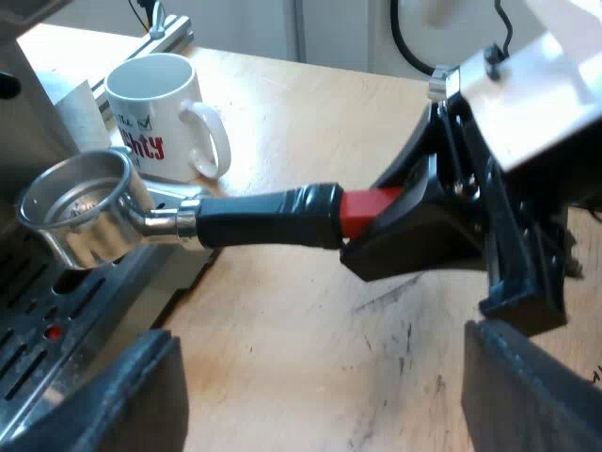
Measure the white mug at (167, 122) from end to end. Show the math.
True size ≈ 12.0 cm
Edge pixels: (140, 57), (192, 178)
Size in pixels = √((192 − 140)² + (178 − 57)²) = 132 px
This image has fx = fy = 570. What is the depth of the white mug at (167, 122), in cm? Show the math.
Depth = focal length × true size ÷ size in pixels = 570 × 12.0 ÷ 132 = 51.8 cm
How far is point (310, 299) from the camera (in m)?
0.443
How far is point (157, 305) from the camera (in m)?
0.405
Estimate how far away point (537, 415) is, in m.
0.086
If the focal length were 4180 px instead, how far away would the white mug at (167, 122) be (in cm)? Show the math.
Depth = focal length × true size ÷ size in pixels = 4180 × 12.0 ÷ 132 = 380.0 cm
